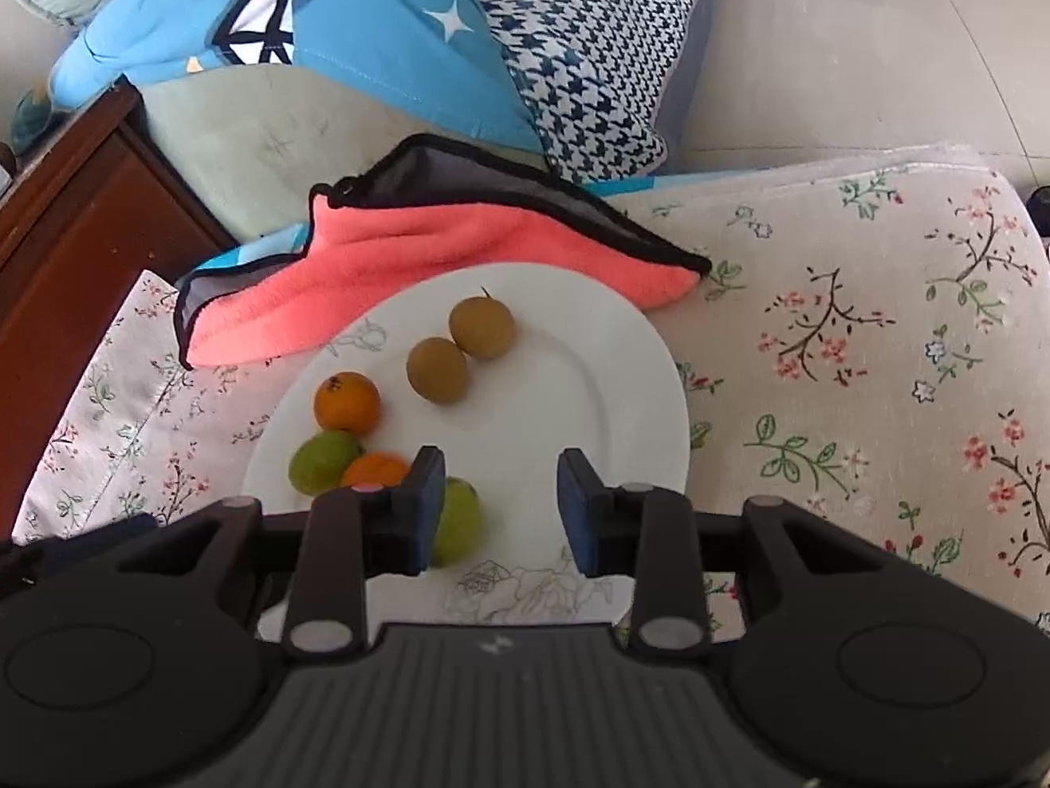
The estimated width of the brown kiwi located at (434,366) is 2.7 centimetres.
From where the picture was taken, the white plate located at (589,377) is about 23.1 centimetres away.
The estimated depth of the green fruit located at (324,456) from the camera is 23.8 centimetres.
The brown kiwi located at (434,366) is at a depth of 24.9 centimetres.
